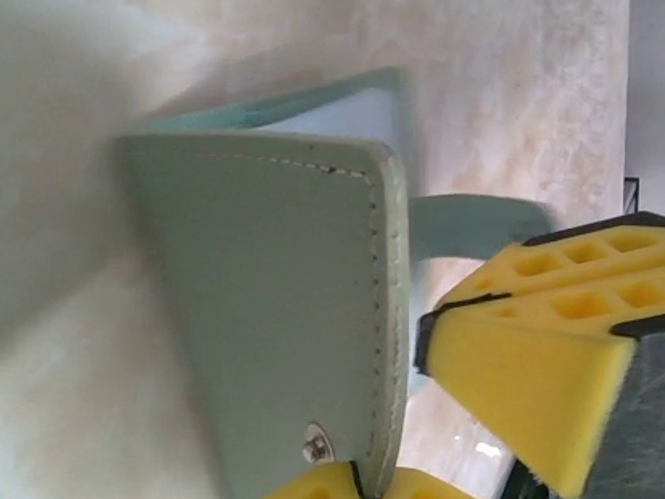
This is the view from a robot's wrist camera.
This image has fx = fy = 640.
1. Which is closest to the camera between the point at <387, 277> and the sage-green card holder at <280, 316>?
the point at <387, 277>
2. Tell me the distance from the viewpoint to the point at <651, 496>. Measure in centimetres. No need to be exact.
12 centimetres
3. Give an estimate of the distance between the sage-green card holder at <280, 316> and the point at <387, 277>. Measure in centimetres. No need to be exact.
3 centimetres
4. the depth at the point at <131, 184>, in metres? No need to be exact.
0.12 metres
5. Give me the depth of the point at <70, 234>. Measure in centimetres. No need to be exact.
12 centimetres
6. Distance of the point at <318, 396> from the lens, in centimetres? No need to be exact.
9 centimetres
